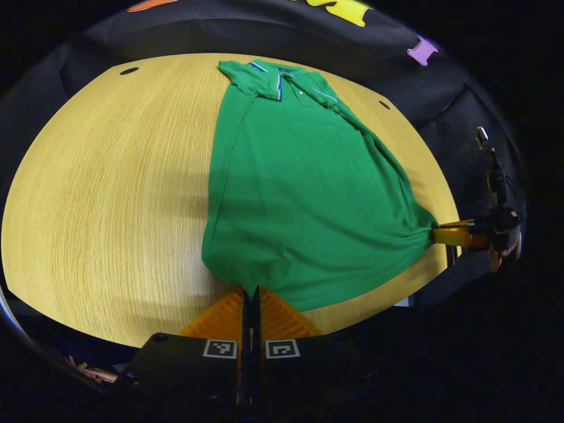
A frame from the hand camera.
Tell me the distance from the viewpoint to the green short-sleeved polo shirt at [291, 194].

19.6cm

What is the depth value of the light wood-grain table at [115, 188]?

13.6cm

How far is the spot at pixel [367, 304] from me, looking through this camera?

18.5cm

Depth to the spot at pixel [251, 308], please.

11.6cm

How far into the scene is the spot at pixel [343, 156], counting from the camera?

24.7cm

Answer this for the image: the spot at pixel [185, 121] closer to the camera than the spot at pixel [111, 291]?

No

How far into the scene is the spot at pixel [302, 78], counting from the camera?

33.7cm

